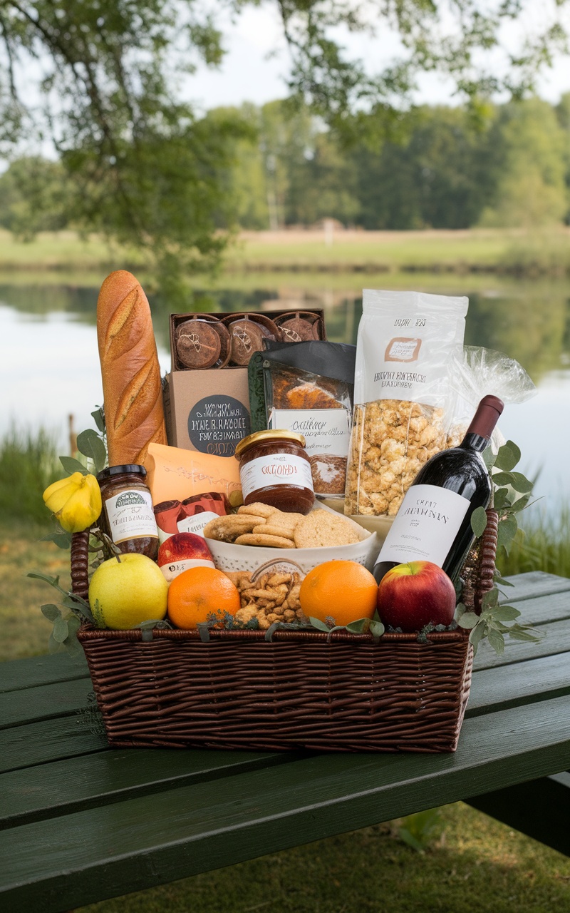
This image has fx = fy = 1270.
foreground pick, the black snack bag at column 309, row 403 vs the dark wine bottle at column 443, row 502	The dark wine bottle.
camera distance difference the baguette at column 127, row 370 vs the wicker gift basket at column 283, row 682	0.34 m.
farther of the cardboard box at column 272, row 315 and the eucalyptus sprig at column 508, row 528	The cardboard box.
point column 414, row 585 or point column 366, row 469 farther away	Point column 366, row 469.
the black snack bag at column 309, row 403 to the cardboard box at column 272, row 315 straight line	0.18 m.
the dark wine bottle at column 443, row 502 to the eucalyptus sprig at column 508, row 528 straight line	0.09 m.
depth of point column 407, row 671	1.21 m.
